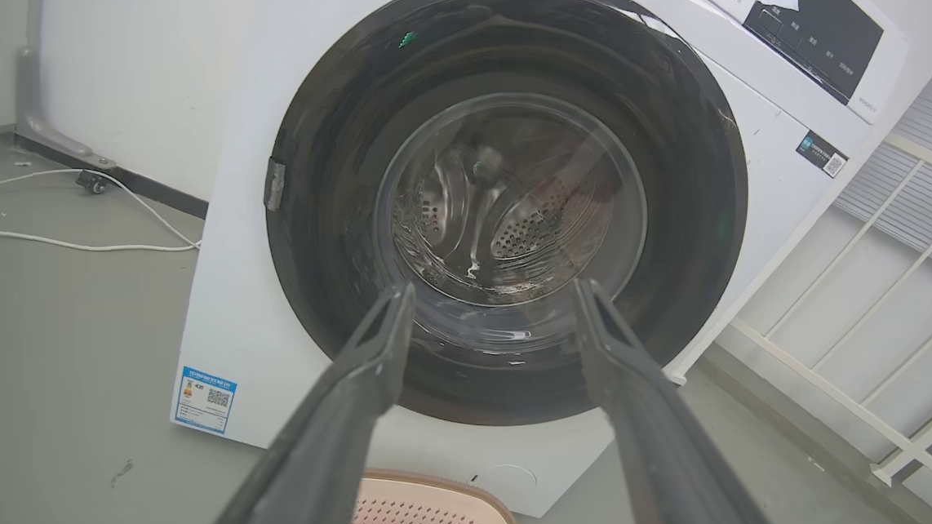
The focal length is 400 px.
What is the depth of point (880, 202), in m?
1.472
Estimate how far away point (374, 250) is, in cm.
45.3
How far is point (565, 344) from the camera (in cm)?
50.1
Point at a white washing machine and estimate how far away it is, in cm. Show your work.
Location: (500, 139)
Edge pixels: (220, 157), (769, 267)
Size in the image = sqrt((769 - 220)^2 + (267 - 157)^2) = 560 px
Real size ≈ 62.0 cm
Depth = focal length * real size / size in the image = 400 * 62.0 / 560 = 44.3 cm
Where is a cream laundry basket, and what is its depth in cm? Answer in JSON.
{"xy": [428, 508], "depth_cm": 54.5}
